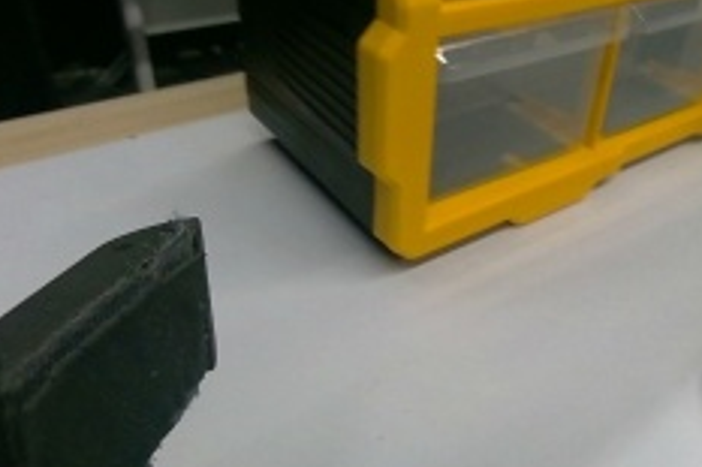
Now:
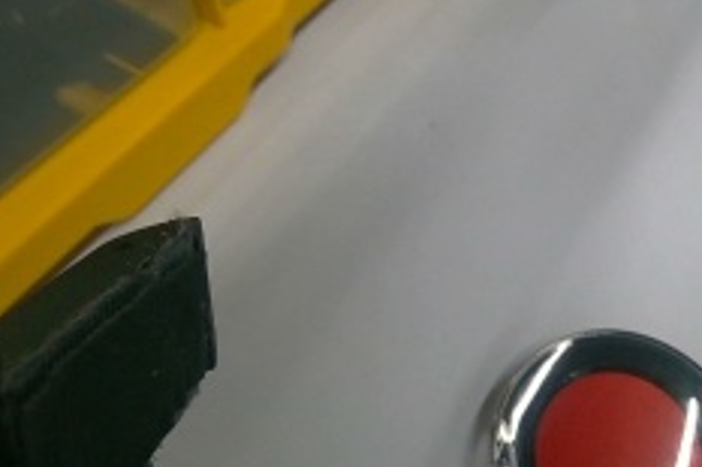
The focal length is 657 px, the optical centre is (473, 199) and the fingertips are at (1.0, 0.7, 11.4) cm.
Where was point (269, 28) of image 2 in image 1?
[613, 157]
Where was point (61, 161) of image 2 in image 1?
[497, 184]
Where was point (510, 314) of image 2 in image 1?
out of view
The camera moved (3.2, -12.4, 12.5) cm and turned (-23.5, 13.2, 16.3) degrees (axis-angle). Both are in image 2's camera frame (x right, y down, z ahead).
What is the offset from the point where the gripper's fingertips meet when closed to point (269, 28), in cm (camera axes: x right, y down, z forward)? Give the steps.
In image 1: (613, 157)
Lens distortion: small
Without the rotation = (613, 157) rotated by (23.5, -13.2, -16.3) degrees = (407, -153)
Disparity in y = -153 - 28 = -181 px
Pixels from centre = -153 - 199 = -352 px
Depth = (focal length × move down - pixels from centre × move ahead) / disparity = (657 × (-12.4) - (-352) × 12.5) / (-181) = (-8146.8 - (-4400)) / (-181) = -3746.8 / (-181) = 20.7 cm
Right of the camera = (x - centre x) × depth / focal length = (269 - 473) × 20.7 / 657 = -6.4 cm
Down from the camera = (y - centre y) × depth / focal length = (28 - 199) × 20.7 / 657 = -5.4 cm
Offset = (right, down, depth) - fingertips = (-6.4, -5.4, 20.7) - (1.0, 0.7, 11.4) = (-7.4, -6.1, 9.3) cm
Between the fingers? no
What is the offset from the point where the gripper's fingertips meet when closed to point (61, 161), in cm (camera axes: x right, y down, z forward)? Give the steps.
In image 1: (497, 184)
Lens distortion: small
Without the rotation = (497, 184) rotated by (23.5, -13.2, -16.3) degrees = (290, -89)
Disparity in y = -89 - 161 = -250 px
Pixels from centre = -89 - 199 = -288 px
Depth = (focal length × move down - pixels from centre × move ahead) / disparity = (657 × (-12.4) - (-288) × 12.5) / (-250) = (-8146.8 - (-3600)) / (-250) = -4546.8 / (-250) = 18.2 cm
Right of the camera = (x - centre x) × depth / focal length = (61 - 473) × 18.2 / 657 = -11.4 cm
Down from the camera = (y - centre y) × depth / focal length = (161 - 199) × 18.2 / 657 = -1.1 cm
Offset = (right, down, depth) - fingertips = (-11.4, -1.1, 18.2) - (1.0, 0.7, 11.4) = (-12.4, -1.8, 6.8) cm
Between the fingers? no
